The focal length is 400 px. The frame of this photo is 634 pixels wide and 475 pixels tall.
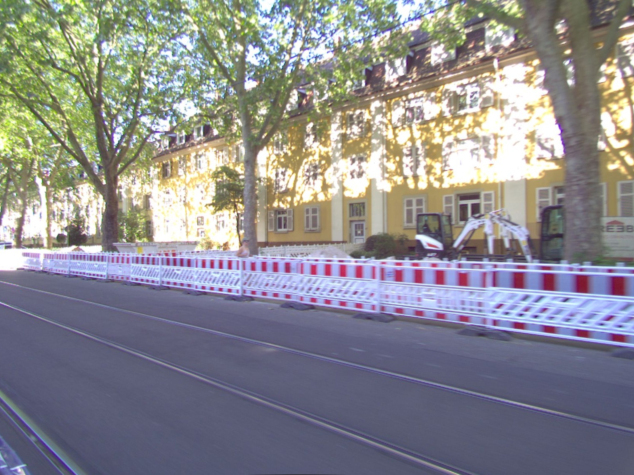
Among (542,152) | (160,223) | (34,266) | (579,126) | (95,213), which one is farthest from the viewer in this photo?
(95,213)

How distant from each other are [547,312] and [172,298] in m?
8.68

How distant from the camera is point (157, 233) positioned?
134 ft

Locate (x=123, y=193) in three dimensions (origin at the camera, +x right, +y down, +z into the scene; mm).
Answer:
(-23454, -5234, 46946)

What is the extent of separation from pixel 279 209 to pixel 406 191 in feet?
34.3

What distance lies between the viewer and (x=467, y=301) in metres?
8.15

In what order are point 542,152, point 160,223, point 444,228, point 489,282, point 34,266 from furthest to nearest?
1. point 160,223
2. point 34,266
3. point 542,152
4. point 444,228
5. point 489,282

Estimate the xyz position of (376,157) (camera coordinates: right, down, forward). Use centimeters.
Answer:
(365, -481, 2455)

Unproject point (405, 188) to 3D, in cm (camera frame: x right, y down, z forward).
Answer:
(521, -282, 2349)

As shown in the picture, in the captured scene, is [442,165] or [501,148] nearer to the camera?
[501,148]

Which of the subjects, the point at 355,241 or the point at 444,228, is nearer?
the point at 444,228

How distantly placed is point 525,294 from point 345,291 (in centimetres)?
402

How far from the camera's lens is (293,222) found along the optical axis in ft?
95.5

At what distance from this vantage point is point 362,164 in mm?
25185

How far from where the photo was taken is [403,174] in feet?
77.3

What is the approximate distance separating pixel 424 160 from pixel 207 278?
1455cm

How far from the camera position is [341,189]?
2622 cm

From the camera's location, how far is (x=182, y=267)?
12.1m

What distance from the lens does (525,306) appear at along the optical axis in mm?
7043

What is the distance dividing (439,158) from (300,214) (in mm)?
10628

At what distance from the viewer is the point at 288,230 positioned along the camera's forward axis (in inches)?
1156

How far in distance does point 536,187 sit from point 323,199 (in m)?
12.9

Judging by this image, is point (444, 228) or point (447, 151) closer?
point (444, 228)
